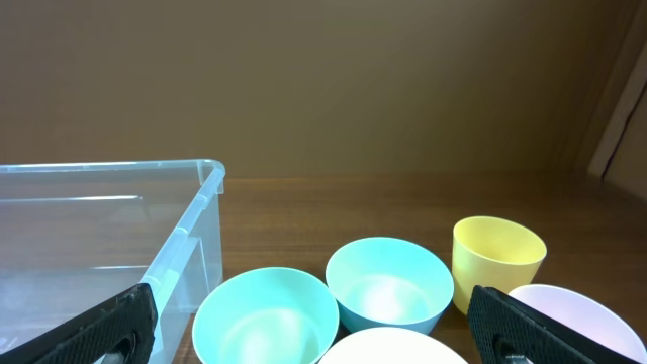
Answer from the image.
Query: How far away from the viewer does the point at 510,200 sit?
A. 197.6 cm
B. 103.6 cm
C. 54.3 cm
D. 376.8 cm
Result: C
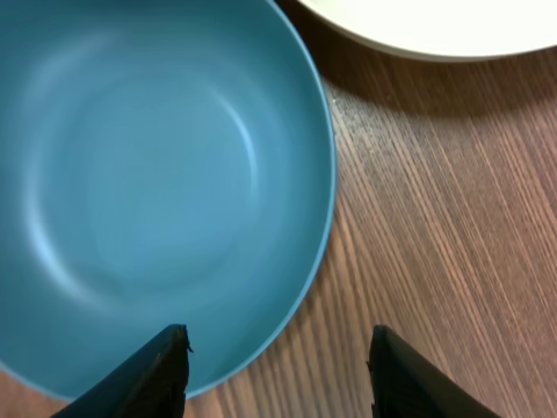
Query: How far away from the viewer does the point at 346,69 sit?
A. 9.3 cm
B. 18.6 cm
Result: B
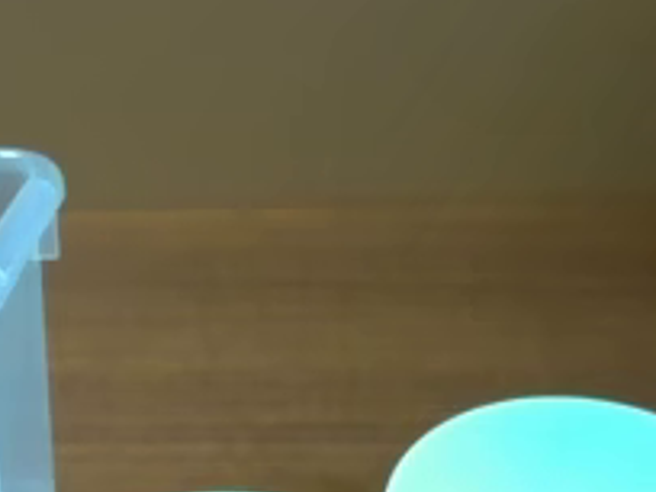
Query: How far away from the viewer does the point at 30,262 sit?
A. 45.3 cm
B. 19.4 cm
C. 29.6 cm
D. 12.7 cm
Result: C
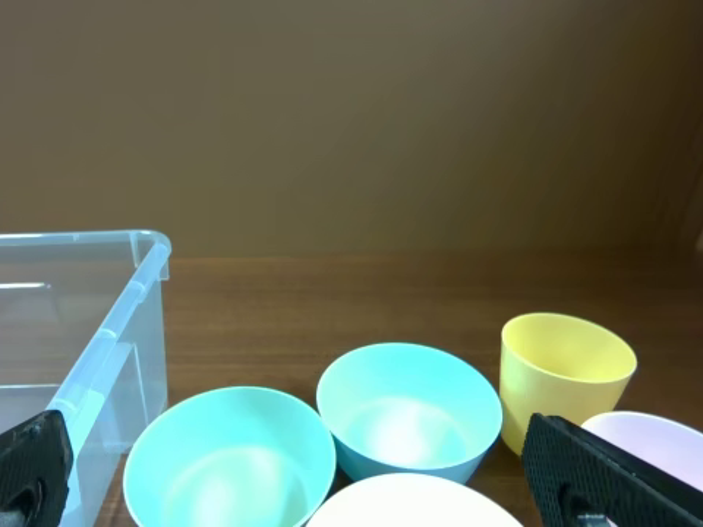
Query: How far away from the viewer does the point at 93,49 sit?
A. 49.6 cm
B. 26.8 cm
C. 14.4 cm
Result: A
